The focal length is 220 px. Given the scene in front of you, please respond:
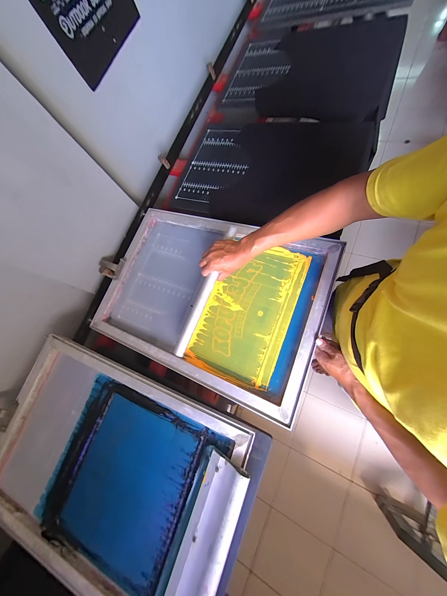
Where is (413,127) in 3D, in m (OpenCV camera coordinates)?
(1.093, -0.989, 1.250)

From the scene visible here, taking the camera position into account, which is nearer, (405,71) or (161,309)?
(161,309)

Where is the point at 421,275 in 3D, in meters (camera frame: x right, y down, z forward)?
(0.223, -0.026, 0.246)

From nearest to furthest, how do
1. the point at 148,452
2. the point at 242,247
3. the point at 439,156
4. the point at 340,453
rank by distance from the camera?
the point at 439,156, the point at 242,247, the point at 148,452, the point at 340,453

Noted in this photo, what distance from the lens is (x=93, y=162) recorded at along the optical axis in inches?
24.79

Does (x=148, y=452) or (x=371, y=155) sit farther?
(x=371, y=155)

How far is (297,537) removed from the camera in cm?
105.7

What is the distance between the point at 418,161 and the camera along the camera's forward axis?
0.871ft

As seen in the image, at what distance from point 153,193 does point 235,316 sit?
1.920 ft

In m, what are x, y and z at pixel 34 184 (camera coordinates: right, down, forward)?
(-0.485, -0.292, 0.543)

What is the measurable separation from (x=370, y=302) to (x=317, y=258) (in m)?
0.245

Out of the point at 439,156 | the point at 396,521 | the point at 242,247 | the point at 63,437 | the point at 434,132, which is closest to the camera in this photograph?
the point at 439,156

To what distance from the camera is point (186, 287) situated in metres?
0.676

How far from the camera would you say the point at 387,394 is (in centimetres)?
29.7

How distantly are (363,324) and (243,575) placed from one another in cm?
147.5

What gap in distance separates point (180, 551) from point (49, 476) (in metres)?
0.407

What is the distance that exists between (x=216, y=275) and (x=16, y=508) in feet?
2.600

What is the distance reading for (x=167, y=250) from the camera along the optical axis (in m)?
0.734

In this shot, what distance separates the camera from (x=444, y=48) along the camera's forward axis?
3.842 feet

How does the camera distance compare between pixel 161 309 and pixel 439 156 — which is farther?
pixel 161 309

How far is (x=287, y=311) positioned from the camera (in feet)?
1.833

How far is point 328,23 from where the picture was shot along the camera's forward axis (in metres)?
0.794

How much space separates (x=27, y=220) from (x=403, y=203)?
0.810m
